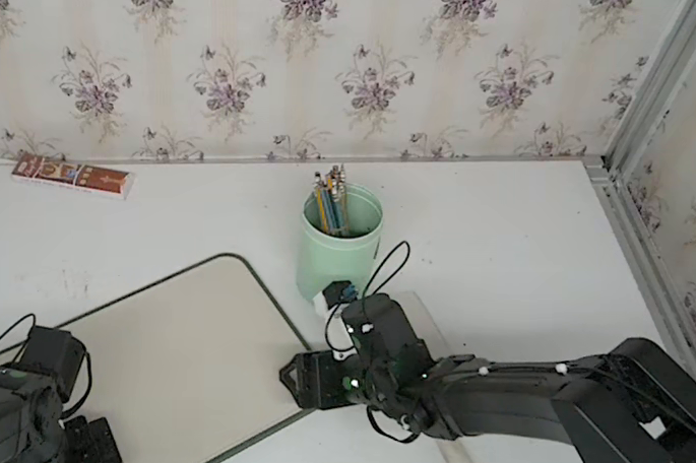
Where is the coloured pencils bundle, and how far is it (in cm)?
(330, 192), 95.3 cm
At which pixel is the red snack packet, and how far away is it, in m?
(87, 178), 1.200 m
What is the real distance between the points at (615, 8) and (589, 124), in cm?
21.6
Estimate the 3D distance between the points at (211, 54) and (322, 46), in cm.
16.8
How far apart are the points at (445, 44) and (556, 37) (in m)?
0.164
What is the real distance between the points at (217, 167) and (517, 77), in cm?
49.9
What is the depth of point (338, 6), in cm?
107.4
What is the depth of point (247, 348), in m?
1.023
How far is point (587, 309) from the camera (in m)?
1.042
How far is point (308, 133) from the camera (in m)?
1.235
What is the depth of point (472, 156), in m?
1.274
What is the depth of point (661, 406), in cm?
54.8
